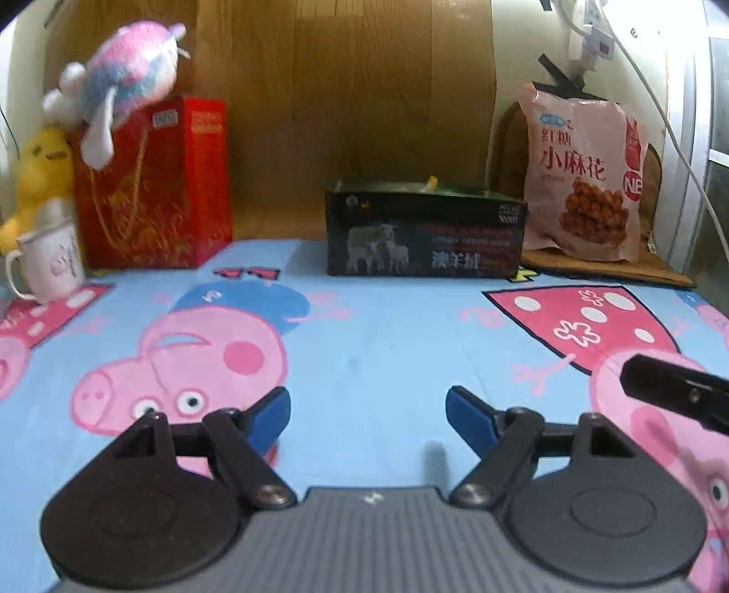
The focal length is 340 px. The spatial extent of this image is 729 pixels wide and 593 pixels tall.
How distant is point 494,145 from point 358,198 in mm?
263

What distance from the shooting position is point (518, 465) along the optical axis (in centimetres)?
6.7

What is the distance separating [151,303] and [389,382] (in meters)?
0.234

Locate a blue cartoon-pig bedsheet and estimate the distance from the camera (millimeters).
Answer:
(387,346), 227 millimeters

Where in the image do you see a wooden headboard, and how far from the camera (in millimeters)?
(346, 91), 364 millimeters

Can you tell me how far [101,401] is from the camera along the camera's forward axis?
15.9cm

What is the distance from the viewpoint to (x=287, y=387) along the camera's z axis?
0.189 m

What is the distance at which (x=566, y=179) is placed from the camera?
14.26 inches

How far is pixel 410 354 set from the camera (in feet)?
0.724

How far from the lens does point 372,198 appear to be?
294 millimetres

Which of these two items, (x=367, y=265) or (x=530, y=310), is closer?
(x=530, y=310)

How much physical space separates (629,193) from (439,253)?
31.0cm

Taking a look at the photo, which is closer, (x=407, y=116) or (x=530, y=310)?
(x=530, y=310)

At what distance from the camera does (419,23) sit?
1.032ft

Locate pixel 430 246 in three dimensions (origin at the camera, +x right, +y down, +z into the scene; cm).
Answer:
(5.5, -6.5, 31.6)

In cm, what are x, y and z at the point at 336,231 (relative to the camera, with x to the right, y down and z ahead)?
(-3.4, -7.7, 30.8)

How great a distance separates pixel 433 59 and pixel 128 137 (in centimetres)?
38.0

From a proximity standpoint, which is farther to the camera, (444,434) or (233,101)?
(233,101)

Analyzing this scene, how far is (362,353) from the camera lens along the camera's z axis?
0.219m
